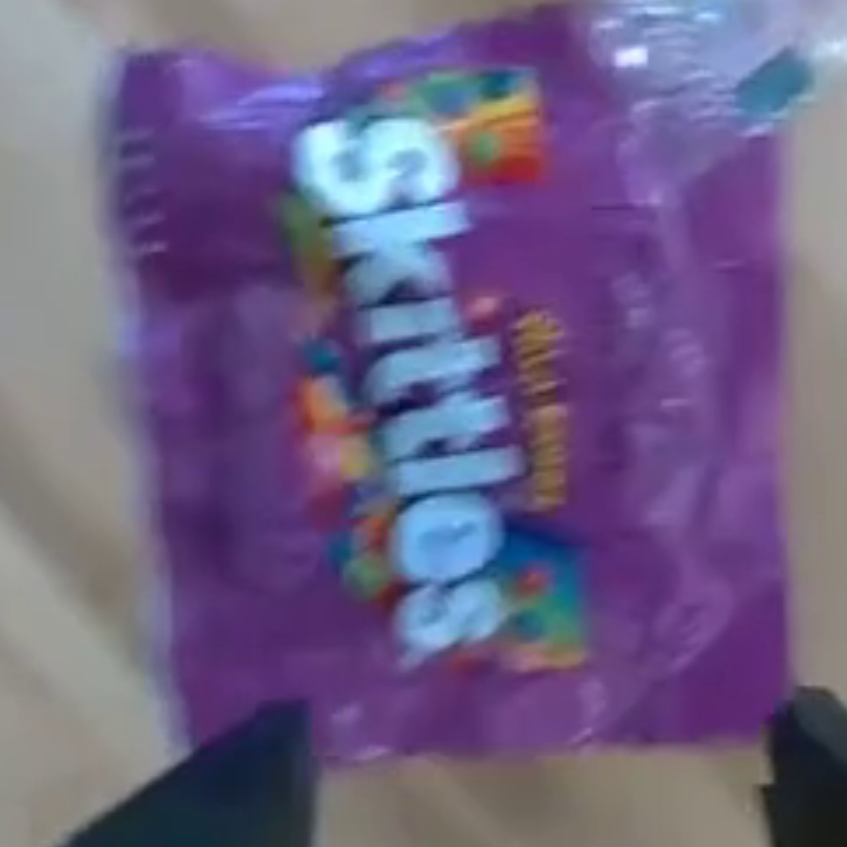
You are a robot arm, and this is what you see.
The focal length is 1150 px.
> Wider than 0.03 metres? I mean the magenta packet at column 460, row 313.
Yes.
